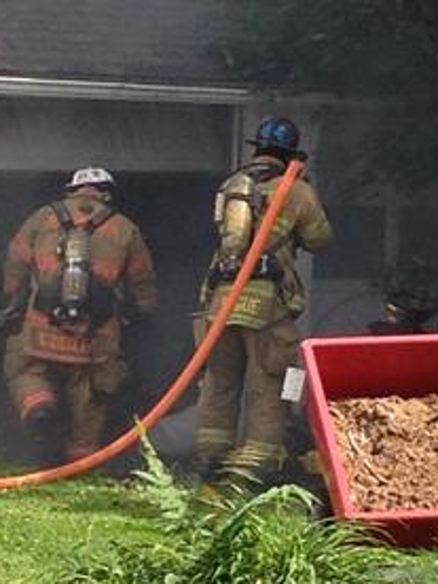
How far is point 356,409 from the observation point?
11.7 meters

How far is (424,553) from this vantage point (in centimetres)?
1107

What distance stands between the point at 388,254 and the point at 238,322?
4.42m

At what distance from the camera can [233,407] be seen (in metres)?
14.7

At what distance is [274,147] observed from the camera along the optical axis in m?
14.7

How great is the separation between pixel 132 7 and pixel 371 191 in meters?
2.05

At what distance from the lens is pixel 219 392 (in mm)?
14726

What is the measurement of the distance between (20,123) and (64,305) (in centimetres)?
221

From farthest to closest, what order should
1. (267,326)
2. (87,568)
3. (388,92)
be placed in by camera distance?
1. (388,92)
2. (267,326)
3. (87,568)

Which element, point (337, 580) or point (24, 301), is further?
point (24, 301)

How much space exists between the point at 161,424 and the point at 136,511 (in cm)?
384

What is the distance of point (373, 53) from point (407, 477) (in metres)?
6.10

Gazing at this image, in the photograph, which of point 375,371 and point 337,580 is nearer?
point 337,580

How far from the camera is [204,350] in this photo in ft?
46.8

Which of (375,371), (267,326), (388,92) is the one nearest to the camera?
(375,371)

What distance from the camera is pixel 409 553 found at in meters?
11.0

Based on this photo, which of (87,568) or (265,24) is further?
(265,24)

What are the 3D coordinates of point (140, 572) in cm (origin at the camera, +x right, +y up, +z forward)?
(-28, -99, 949)

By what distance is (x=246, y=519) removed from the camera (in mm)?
9507

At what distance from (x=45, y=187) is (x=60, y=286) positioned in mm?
2352

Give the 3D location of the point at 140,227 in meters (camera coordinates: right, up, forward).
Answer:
(-0.54, 0.45, 18.78)

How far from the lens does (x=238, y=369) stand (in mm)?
14777

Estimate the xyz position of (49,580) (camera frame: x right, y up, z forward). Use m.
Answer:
(-0.62, -1.05, 9.83)
